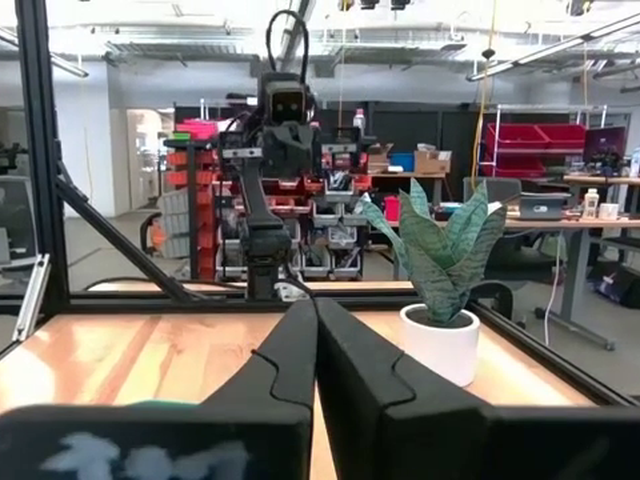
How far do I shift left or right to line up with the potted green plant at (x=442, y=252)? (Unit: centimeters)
18.0 centimeters to the right

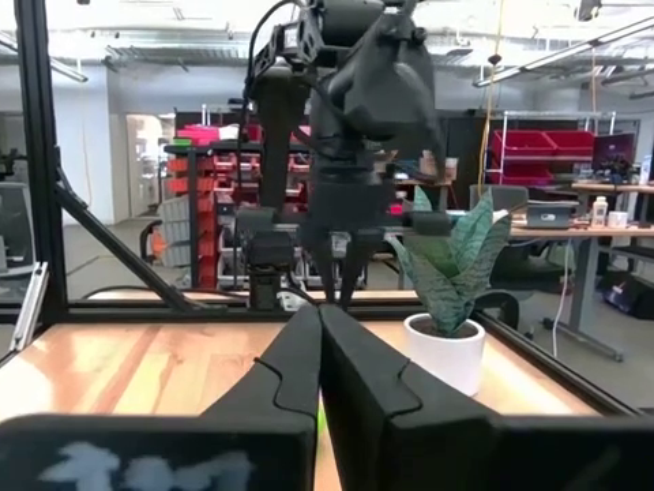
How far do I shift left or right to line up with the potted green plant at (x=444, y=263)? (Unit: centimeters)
17.7 centimeters to the right

